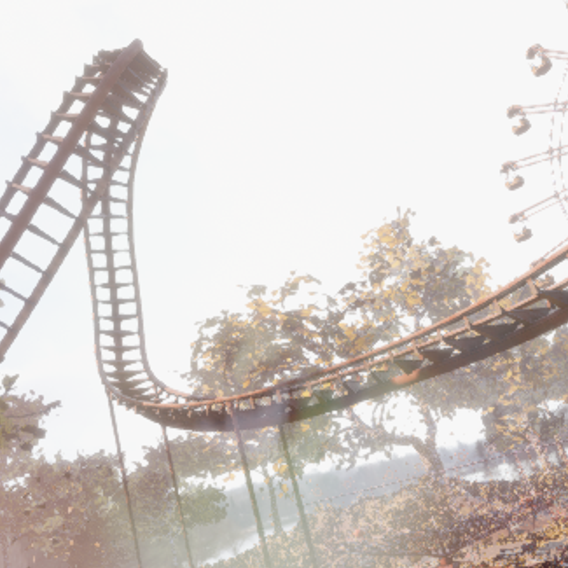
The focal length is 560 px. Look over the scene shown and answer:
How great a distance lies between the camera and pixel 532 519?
46.2 m

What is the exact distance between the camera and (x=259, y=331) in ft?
166

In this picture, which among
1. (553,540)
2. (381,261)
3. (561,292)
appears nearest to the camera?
(561,292)

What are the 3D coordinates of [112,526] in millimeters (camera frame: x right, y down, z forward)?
(-18108, 25721, 54507)

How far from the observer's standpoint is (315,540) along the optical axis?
178 ft

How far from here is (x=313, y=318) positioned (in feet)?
154

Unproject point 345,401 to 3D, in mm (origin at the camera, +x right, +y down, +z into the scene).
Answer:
(1767, 3536, 16125)

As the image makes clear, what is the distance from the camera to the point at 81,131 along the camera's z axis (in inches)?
645

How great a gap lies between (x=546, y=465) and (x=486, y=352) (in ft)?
243

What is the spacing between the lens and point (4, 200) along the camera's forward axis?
16.2 meters

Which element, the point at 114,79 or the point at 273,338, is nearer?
the point at 114,79

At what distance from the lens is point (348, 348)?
54.9 meters

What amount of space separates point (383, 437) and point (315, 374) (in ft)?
141

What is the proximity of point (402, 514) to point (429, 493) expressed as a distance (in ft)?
19.0

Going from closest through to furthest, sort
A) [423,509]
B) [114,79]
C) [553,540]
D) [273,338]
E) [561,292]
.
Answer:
1. [561,292]
2. [114,79]
3. [553,540]
4. [423,509]
5. [273,338]

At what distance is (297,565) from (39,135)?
44435 mm

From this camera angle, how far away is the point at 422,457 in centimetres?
5910

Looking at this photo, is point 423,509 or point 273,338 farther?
point 273,338

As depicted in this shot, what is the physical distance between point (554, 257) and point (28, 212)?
1285 cm

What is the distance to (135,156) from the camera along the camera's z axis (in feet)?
85.6

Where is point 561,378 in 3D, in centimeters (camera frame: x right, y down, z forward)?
(3889, 1396, 7946)

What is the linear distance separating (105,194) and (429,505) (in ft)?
129

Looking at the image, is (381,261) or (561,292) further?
(381,261)
